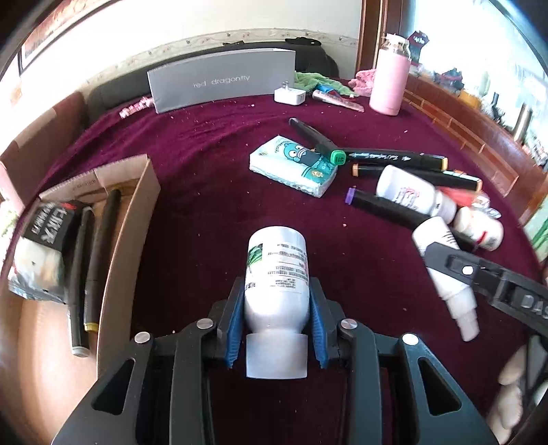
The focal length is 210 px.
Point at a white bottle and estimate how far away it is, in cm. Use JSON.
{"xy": [276, 274], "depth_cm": 9.6}
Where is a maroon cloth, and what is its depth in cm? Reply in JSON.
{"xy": [206, 171], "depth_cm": 20.0}
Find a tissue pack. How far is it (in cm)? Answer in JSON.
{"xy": [291, 166], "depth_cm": 17.5}
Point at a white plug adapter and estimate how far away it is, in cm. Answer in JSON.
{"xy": [289, 96], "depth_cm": 31.2}
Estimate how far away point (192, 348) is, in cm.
6.1
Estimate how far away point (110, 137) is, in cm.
28.2
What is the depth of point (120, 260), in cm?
10.1
